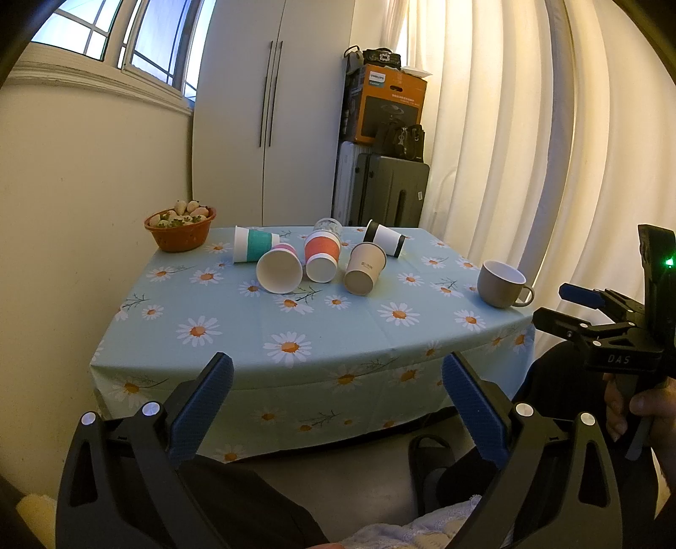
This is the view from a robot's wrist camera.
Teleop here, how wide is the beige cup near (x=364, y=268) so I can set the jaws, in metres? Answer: 0.056 m wide.
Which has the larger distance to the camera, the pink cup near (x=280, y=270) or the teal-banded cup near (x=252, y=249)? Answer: Probably the teal-banded cup.
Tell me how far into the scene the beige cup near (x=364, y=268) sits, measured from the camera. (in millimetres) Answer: I'd say 425 mm.
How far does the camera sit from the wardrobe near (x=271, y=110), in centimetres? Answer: Its depth is about 139.3 cm.
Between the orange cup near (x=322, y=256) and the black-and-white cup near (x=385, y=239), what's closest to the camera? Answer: The orange cup is closer to the camera.
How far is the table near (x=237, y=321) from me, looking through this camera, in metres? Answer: Depth: 0.348 m.
